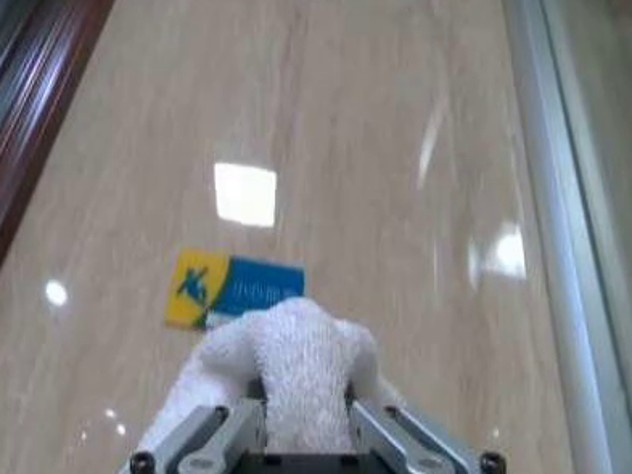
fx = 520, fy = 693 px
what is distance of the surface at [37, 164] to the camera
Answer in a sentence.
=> Its depth is about 19.6 inches.
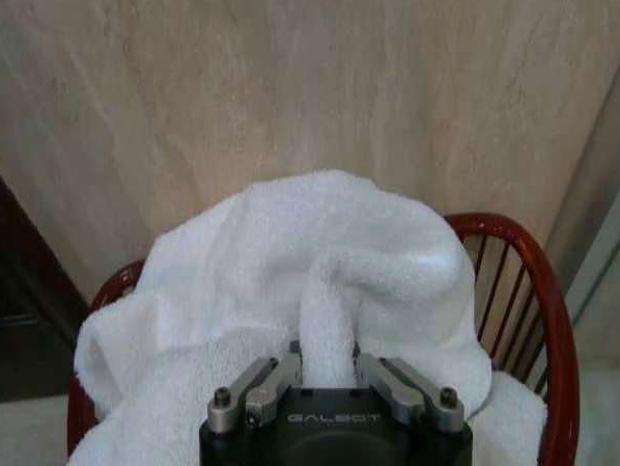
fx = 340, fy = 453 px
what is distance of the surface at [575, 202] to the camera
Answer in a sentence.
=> Its depth is about 11.6 inches.
